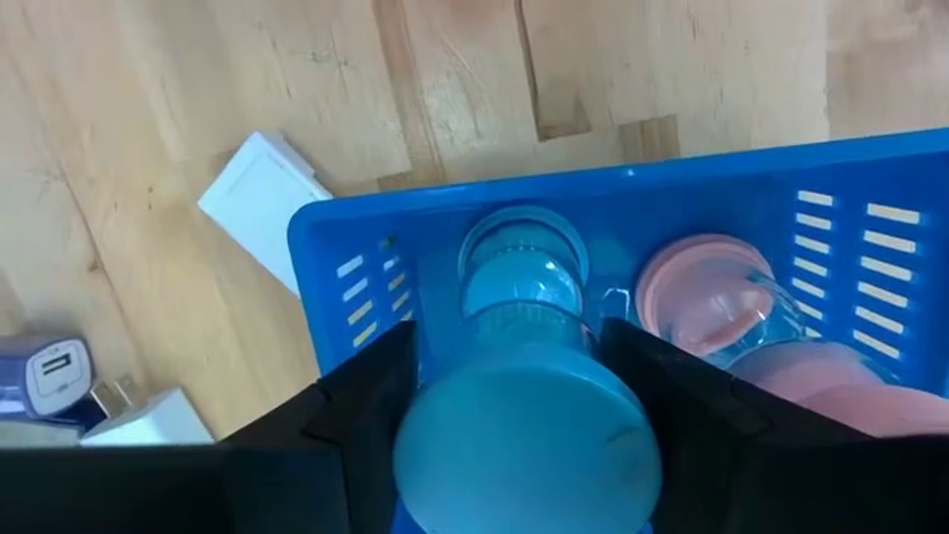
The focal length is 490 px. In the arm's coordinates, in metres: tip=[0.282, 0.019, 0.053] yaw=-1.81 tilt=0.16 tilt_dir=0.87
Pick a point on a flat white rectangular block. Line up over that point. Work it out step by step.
Flat white rectangular block: at (267, 206)
Spot straight below the gripper: (518, 344)
Error right in the image ≈ -0.085 m
Error up in the image ≈ 0.020 m
Image right, in the arm's axes = (cos(yaw), sin(yaw)) = (cos(-1.81), sin(-1.81)) = (-0.237, -0.972)
Image up, in the arm's axes = (-sin(yaw), cos(yaw)) = (0.972, -0.237)
Move = error right * image right + error up * image up = -0.085 * (-0.237, -0.972) + 0.020 * (0.972, -0.237) = (0.040, 0.078) m
Goal = tip + move = (0.282, 0.019) + (0.040, 0.078) = (0.322, 0.097) m
Distance to move = sqrt(0.040^2 + 0.078^2) = 0.088 m
Lined up already (within 0.02 m)? 0.088 >= 0.02, so no
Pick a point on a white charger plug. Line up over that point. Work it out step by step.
White charger plug: at (149, 419)
Spot straight below the gripper: (518, 344)
Error right in the image ≈ -0.143 m
Error up in the image ≈ -0.064 m
Image right, in the arm's axes = (cos(yaw), sin(yaw)) = (cos(-1.81), sin(-1.81)) = (-0.237, -0.972)
Image up, in the arm's axes = (-sin(yaw), cos(yaw)) = (0.972, -0.237)
Move = error right * image right + error up * image up = -0.143 * (-0.237, -0.972) + (-0.064) * (0.972, -0.237) = (-0.028, 0.154) m
Goal = tip + move = (0.282, 0.019) + (-0.028, 0.154) = (0.254, 0.173) m
Distance to move = sqrt((-0.028)^2 + 0.154^2) = 0.157 m
Lined up already (within 0.02 m)? 0.157 >= 0.02, so no
